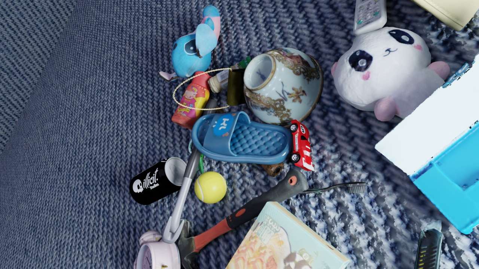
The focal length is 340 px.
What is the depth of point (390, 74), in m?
0.42
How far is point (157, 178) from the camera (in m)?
0.78
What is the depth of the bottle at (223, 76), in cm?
75.7
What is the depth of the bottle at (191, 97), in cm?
79.4
